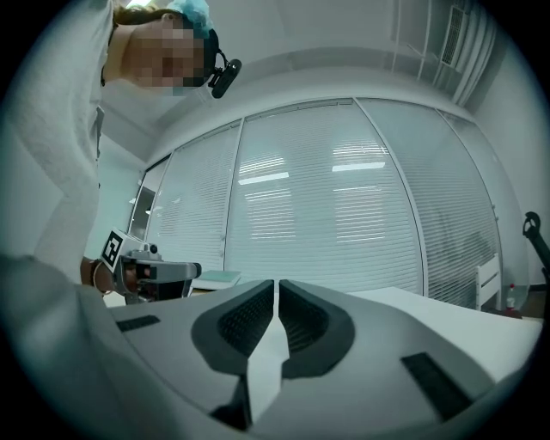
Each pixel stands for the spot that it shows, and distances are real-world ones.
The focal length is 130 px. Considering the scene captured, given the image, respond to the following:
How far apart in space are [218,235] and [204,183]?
480 mm

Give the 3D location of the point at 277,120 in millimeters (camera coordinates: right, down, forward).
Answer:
(23, -833, 991)

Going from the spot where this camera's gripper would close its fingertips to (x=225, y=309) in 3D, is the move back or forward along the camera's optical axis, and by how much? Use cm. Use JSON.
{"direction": "back", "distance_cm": 4.9}

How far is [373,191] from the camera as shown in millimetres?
599

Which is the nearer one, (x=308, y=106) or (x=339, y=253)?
(x=339, y=253)

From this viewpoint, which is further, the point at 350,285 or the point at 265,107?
the point at 265,107

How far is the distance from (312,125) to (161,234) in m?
1.58

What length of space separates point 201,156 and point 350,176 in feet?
4.21

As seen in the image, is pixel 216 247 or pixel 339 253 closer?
pixel 339 253

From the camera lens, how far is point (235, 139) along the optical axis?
3.434 feet

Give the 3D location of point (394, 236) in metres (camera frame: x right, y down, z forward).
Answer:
(0.595, 0.105, 0.502)

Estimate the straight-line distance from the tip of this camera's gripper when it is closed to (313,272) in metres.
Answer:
0.56

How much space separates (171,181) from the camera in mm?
1145

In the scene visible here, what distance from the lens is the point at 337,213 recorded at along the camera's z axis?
0.63 metres

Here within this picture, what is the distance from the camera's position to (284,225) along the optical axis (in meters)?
0.69

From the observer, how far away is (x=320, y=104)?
930 millimetres

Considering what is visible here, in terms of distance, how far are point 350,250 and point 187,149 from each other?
5.966ft

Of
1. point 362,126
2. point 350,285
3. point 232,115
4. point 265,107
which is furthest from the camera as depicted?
point 232,115

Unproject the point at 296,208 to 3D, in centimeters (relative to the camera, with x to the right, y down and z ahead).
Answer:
(12.2, -4.0, 70.1)

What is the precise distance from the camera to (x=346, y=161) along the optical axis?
69.5 centimetres

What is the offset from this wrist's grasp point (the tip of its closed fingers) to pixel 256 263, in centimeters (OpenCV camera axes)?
(-9.0, 20.4, 56.2)

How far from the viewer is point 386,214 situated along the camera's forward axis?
0.55 meters

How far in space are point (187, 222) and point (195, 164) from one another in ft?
1.94

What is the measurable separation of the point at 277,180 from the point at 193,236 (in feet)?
2.31

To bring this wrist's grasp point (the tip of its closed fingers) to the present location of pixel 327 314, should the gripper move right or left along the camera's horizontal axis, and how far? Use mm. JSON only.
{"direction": "right", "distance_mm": 35}

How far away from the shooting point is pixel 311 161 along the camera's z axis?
76.6 cm

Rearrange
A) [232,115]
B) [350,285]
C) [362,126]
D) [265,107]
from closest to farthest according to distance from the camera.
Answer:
[350,285] → [362,126] → [265,107] → [232,115]
